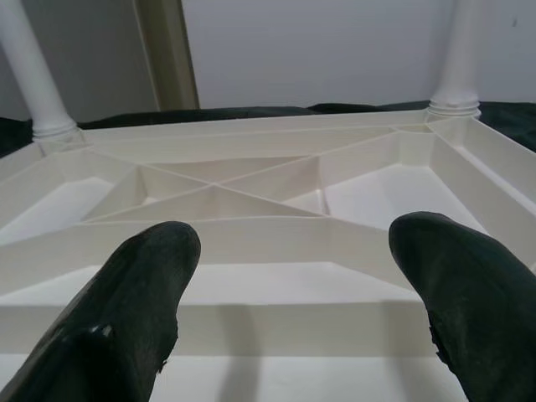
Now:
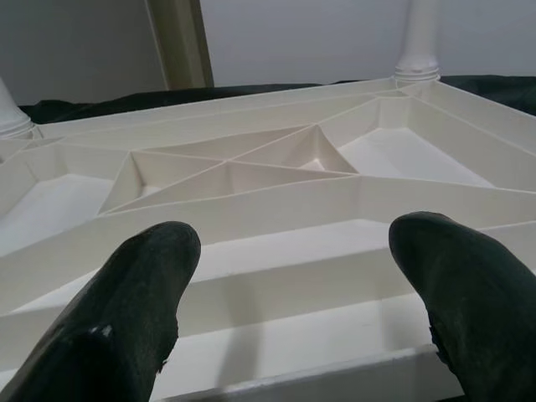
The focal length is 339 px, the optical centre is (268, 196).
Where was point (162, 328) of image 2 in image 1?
on the gripper
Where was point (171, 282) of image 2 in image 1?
on the gripper
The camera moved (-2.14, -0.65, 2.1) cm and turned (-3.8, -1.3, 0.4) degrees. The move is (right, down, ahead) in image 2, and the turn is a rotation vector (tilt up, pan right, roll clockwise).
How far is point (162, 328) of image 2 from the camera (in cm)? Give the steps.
Match in image 1: it moves with the camera, so can't triangulate
Estimated depth ≈ 7.2 cm
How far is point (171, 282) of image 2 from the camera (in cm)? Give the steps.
Match in image 1: it moves with the camera, so can't triangulate
Estimated depth ≈ 7.9 cm
